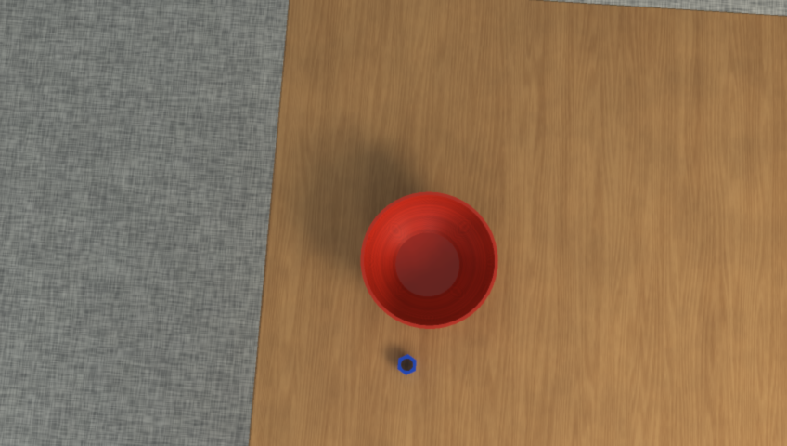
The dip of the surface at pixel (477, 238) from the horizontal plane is 56 deg.
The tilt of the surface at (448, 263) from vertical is 90 deg.
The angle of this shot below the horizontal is 81 deg.
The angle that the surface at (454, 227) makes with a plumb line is 40 deg.
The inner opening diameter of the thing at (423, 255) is 135 mm.
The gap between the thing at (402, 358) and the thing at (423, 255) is 45 mm.
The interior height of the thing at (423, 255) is 47 mm.
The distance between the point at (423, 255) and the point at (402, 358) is 112 mm.
